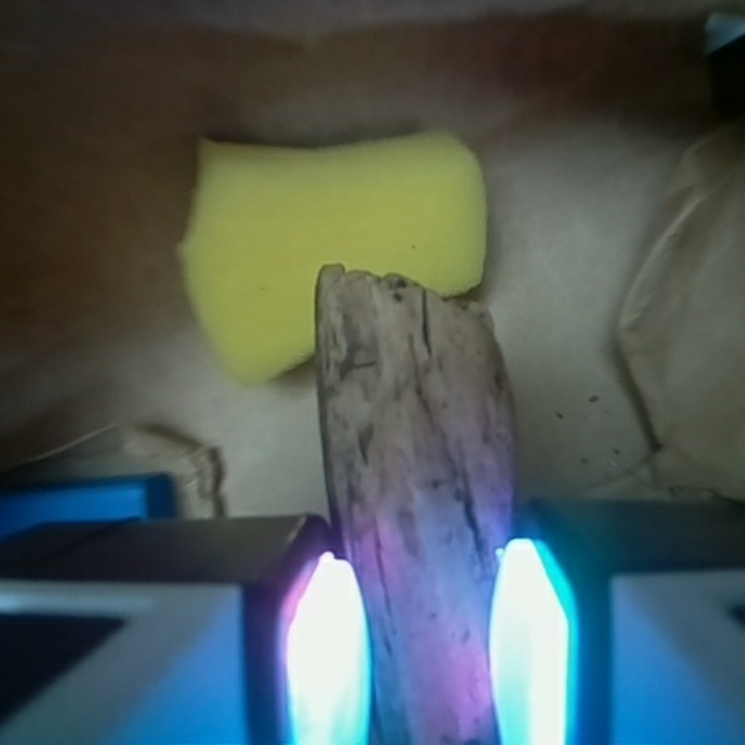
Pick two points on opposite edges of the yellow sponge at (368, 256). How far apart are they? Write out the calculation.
Real span: about 5.4 cm
Edges: (183, 264), (484, 252)
Span in the image = sqrt((484 - 183)^2 + (264 - 252)^2) = 301 px
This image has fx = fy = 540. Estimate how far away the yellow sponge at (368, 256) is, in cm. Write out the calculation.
Distance from the camera = focal length * real span / span in the image = 540 * 5.4 / 301 = 9.7 cm
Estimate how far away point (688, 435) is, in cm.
11.8
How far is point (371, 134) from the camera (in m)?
0.11
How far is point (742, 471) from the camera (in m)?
0.12
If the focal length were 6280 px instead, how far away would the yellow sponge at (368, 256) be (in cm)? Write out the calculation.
Distance from the camera = focal length * real span / span in the image = 6280 * 5.4 / 301 = 112.7 cm
